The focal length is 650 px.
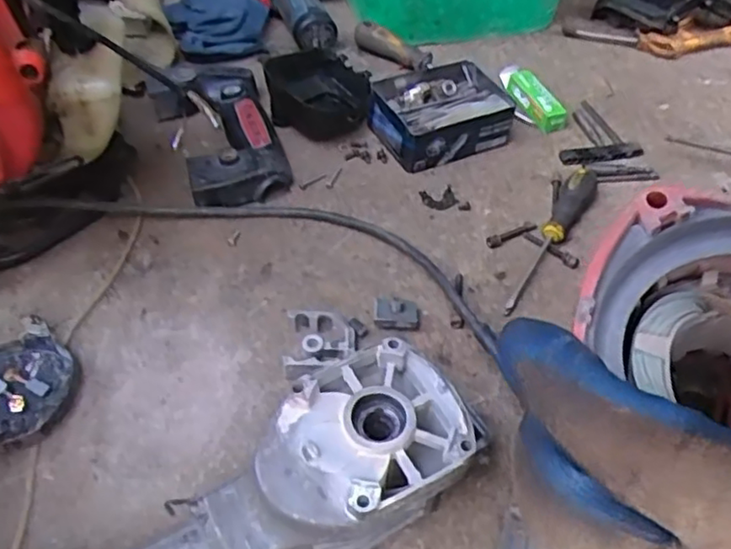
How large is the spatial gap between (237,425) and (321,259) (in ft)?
0.567

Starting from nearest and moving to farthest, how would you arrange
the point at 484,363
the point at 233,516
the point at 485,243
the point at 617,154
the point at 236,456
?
the point at 233,516, the point at 236,456, the point at 484,363, the point at 485,243, the point at 617,154

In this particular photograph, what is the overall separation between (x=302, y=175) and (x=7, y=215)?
0.266 meters

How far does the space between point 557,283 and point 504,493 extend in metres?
0.203

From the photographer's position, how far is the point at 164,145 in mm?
688

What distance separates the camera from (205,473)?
0.451 meters

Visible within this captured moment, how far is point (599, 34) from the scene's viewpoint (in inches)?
33.36

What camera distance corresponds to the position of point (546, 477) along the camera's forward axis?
6.71 inches

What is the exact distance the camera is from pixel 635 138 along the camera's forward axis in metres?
0.711

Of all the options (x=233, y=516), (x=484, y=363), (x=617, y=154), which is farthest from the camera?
(x=617, y=154)

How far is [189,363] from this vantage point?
1.663ft

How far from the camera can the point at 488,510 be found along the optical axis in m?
0.443

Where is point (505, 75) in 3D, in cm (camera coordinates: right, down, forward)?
(16.3, -23.2, 76.1)

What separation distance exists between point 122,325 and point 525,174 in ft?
1.362

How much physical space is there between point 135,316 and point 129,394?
0.073m

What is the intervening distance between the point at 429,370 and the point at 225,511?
0.472 ft

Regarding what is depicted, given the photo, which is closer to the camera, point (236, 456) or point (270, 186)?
point (236, 456)

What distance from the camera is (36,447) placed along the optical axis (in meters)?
0.450

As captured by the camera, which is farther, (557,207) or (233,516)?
(557,207)

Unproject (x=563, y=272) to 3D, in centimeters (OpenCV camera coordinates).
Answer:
(17.7, -0.2, 58.3)

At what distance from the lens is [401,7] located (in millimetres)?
801

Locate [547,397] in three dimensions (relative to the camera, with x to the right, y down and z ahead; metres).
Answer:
(0.046, 0.031, 0.164)

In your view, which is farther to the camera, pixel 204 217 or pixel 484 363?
pixel 204 217
